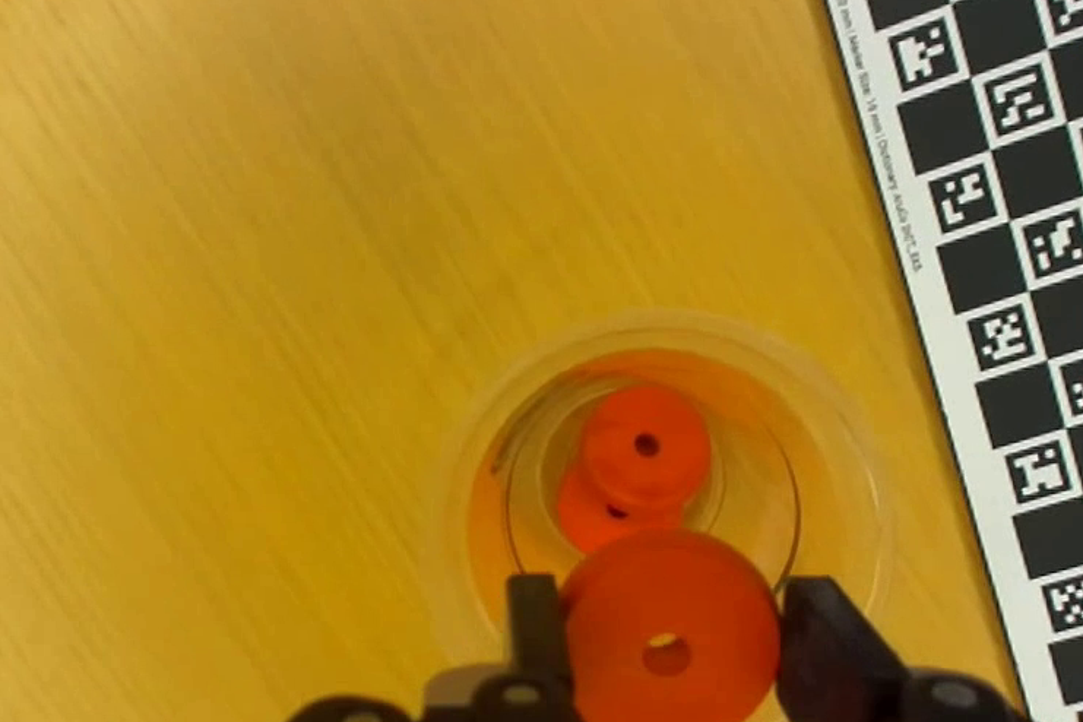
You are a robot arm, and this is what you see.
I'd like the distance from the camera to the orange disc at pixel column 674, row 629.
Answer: 0.166 meters
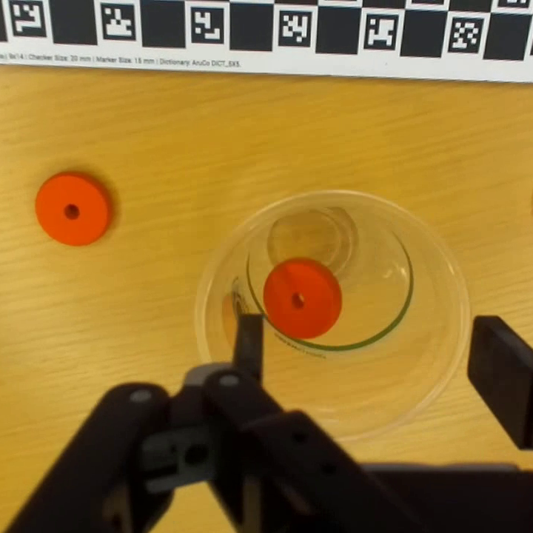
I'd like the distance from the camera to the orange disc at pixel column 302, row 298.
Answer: 0.263 meters
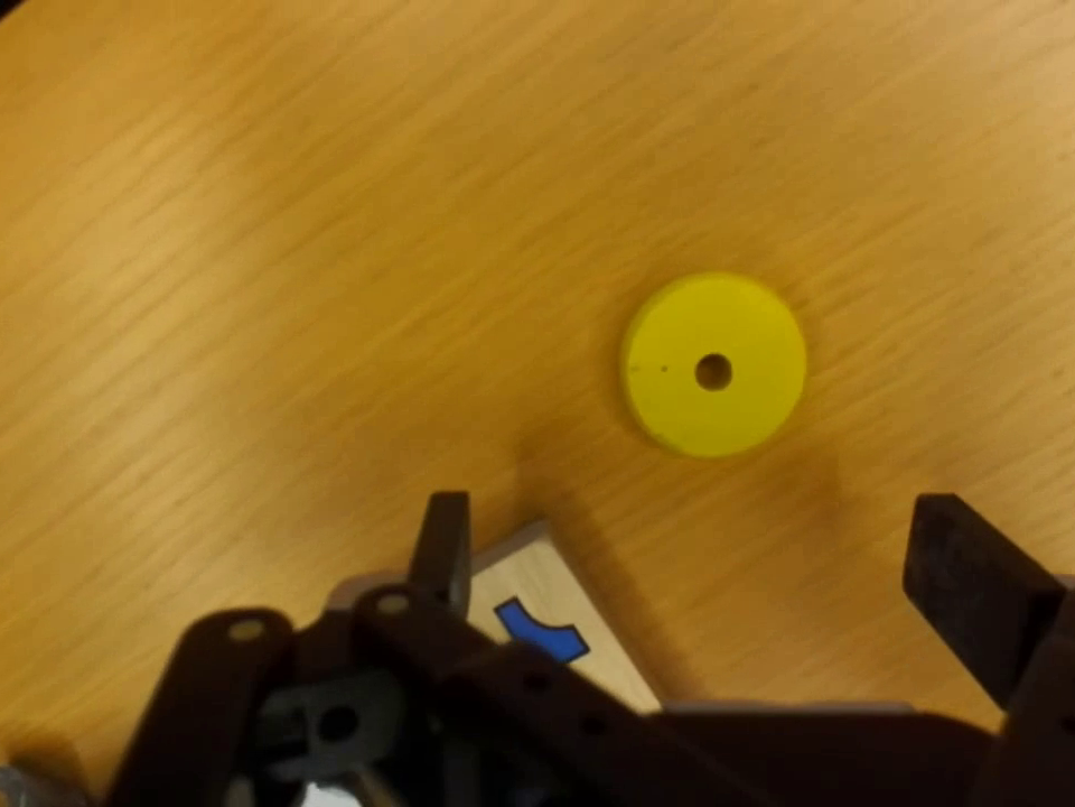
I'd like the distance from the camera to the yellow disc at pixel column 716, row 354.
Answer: 0.165 meters
